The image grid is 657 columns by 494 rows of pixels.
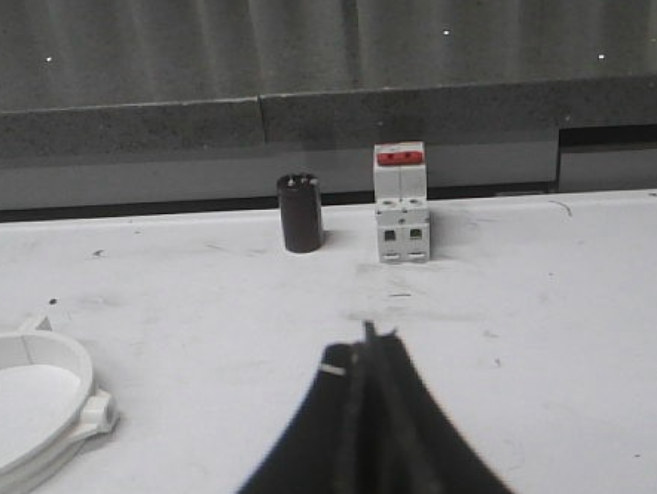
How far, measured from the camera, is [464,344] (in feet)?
1.38

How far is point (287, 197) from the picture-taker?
0.51 meters

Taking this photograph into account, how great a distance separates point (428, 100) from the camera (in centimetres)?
54.3

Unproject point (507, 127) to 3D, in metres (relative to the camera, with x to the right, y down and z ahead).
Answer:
(0.136, -0.091, 0.547)

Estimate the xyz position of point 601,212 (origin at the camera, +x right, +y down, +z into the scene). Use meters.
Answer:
(0.204, -0.026, 0.541)

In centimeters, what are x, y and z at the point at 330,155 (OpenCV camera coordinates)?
(0.2, -7.3, 57.8)

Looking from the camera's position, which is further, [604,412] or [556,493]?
[604,412]

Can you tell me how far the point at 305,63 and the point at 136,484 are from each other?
38.7 cm

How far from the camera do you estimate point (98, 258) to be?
554 millimetres

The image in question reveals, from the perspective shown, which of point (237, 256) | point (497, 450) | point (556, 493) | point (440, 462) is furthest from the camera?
point (237, 256)

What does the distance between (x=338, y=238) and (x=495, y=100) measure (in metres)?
0.16

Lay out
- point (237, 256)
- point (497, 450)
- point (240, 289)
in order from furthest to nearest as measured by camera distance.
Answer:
point (237, 256) → point (240, 289) → point (497, 450)

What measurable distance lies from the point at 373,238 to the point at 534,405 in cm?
19.9

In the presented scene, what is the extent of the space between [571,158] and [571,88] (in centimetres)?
6.5

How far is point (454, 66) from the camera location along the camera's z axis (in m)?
0.58

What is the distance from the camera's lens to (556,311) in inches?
17.29

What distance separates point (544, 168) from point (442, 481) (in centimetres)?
53.3

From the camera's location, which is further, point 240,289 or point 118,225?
point 118,225

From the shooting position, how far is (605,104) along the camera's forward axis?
0.53 meters

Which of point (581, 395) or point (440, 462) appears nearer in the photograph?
point (440, 462)

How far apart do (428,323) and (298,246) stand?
0.13 m

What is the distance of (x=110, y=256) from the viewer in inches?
21.83

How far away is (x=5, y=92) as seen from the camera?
24.52 inches
